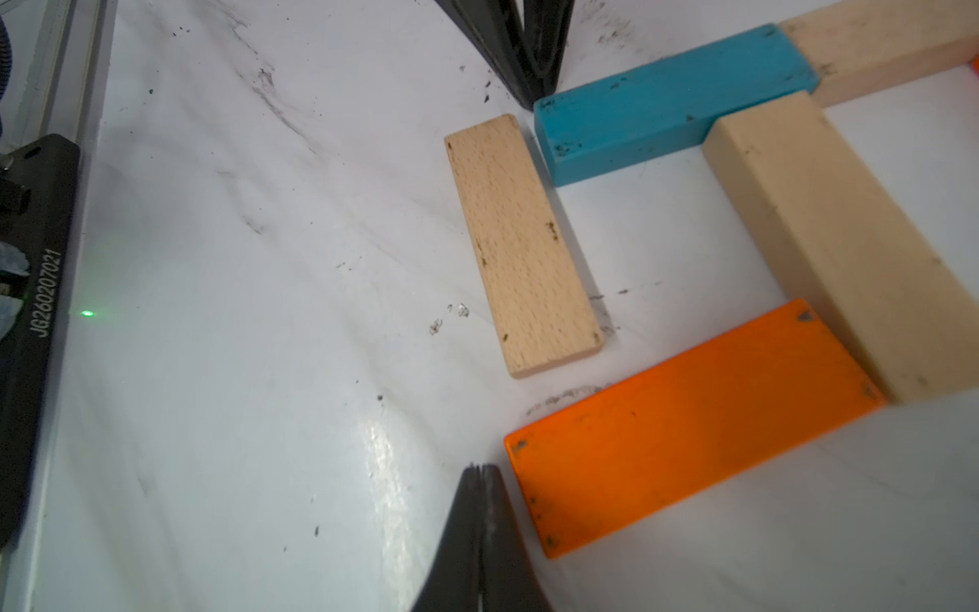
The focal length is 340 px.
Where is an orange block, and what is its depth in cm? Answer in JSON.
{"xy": [773, 383], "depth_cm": 8.6}
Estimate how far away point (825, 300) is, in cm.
9.3
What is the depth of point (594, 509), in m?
0.085
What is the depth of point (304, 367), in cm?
12.5
